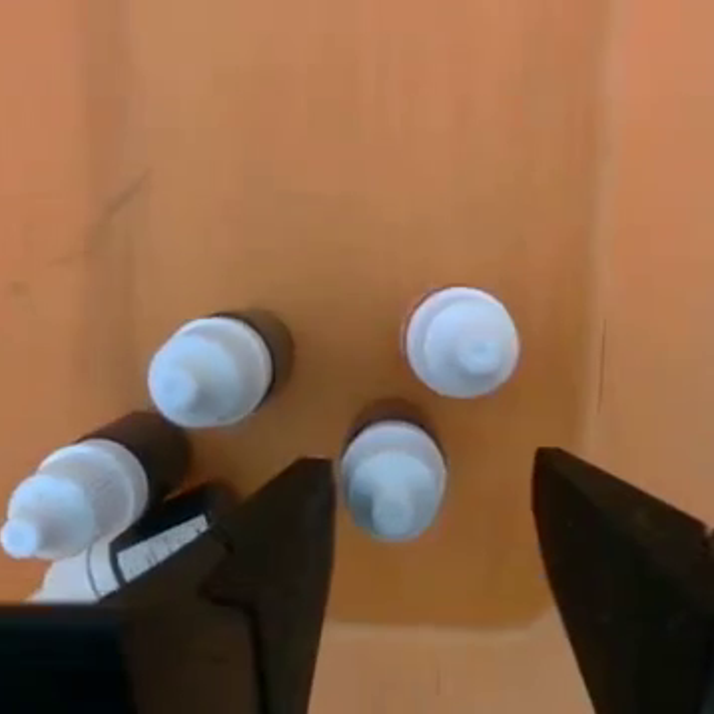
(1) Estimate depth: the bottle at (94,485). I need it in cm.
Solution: ~10.5 cm.
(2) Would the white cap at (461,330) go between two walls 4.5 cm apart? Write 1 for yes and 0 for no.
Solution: 1
